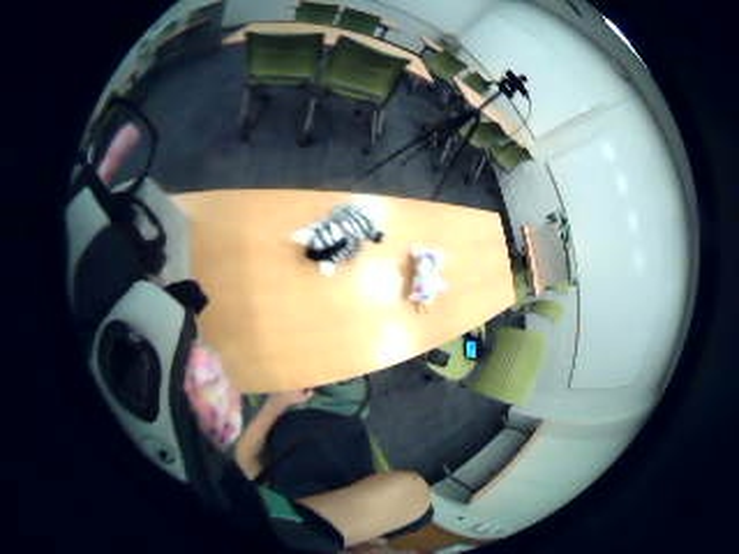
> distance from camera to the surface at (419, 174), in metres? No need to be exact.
Roughly 1.54 m
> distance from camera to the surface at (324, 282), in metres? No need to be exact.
Roughly 0.39 m
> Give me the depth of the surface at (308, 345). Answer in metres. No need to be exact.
Roughly 0.35 m
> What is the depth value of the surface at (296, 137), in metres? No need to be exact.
Roughly 1.10 m
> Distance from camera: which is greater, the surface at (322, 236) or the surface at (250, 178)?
The surface at (250, 178)
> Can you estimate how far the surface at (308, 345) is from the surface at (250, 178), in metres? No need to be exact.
Roughly 1.19 m
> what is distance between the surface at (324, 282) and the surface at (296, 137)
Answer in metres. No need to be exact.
Roughly 1.38 m
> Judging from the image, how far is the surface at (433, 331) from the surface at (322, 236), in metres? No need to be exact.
Roughly 0.41 m
